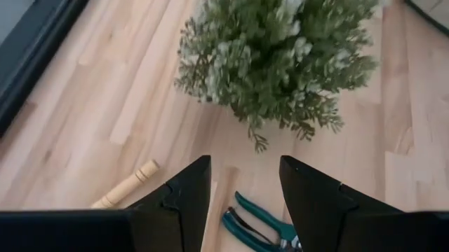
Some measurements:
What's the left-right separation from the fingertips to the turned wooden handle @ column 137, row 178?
The arm's lateral step to align the jaws with the turned wooden handle @ column 137, row 178 is 12.6 cm to the left.
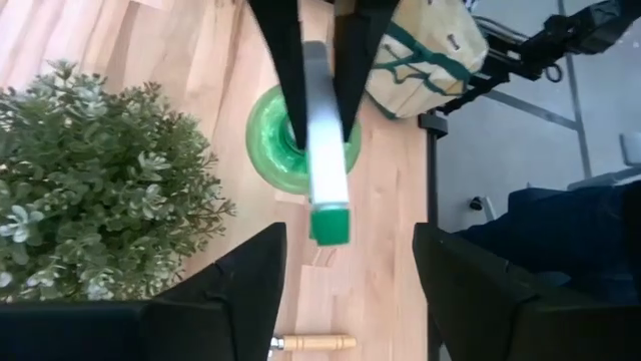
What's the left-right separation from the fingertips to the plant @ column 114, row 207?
The arm's lateral step to align the jaws with the plant @ column 114, row 207 is 13.6 cm to the left.
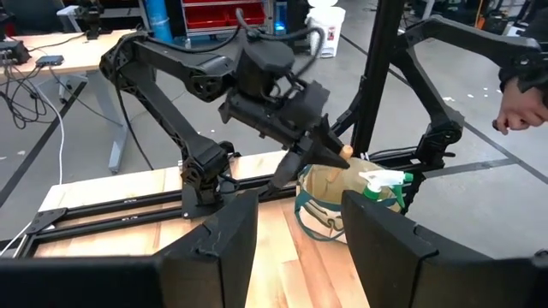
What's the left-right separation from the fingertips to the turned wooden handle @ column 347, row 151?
The arm's lateral step to align the jaws with the turned wooden handle @ column 347, row 151 is 9.8 cm to the right.
